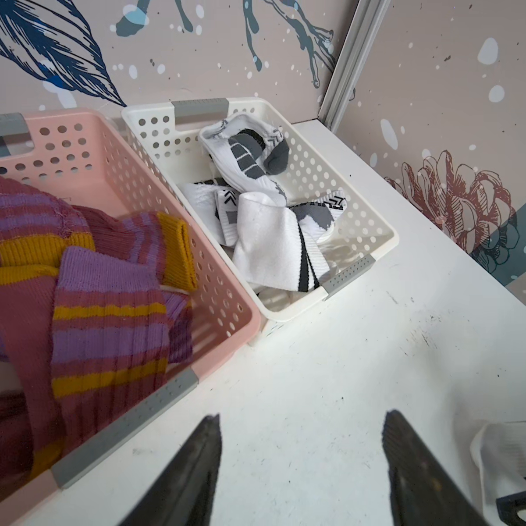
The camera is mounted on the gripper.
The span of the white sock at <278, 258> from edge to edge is 85 mm.
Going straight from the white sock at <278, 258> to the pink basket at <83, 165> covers 259 mm.
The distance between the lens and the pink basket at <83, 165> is 339 mm.
